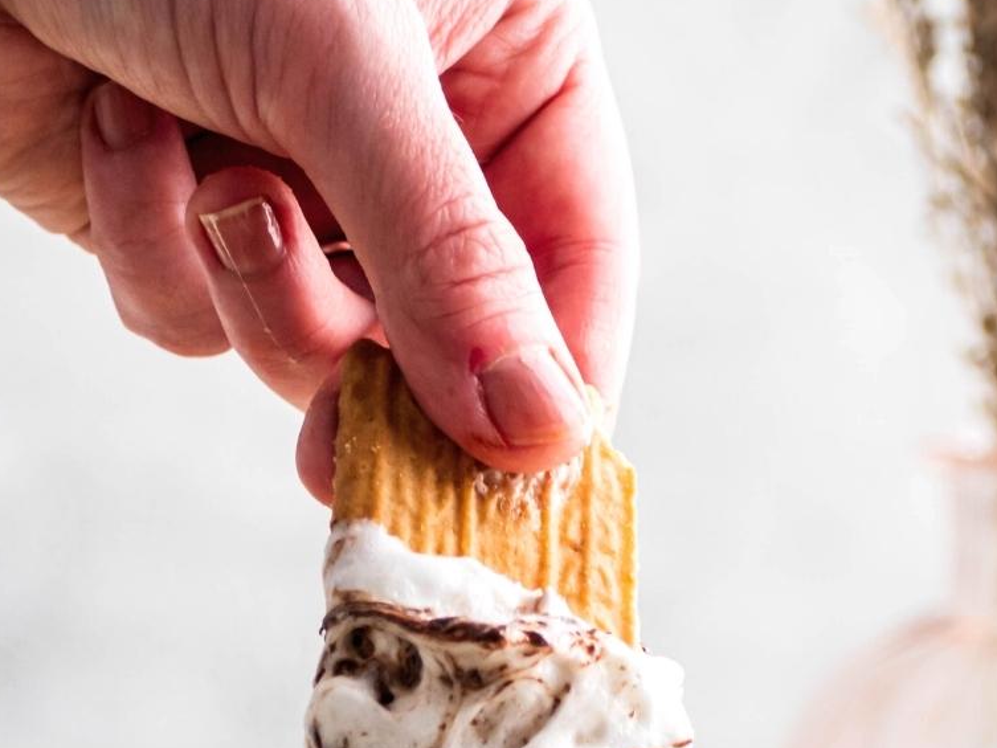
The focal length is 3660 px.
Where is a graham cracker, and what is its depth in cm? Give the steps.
Location: (483, 499)
Opposite edges: (342, 420), (634, 579)
Span in the image = sqrt((634 - 342)**2 + (579 - 420)**2) = 332 px
Real span ~ 5.2 cm
Depth = focal length * real span / span in the image = 3660 * 5.2 / 332 = 57.3 cm
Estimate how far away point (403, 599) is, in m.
0.543
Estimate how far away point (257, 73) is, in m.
0.619
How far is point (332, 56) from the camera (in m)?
0.603
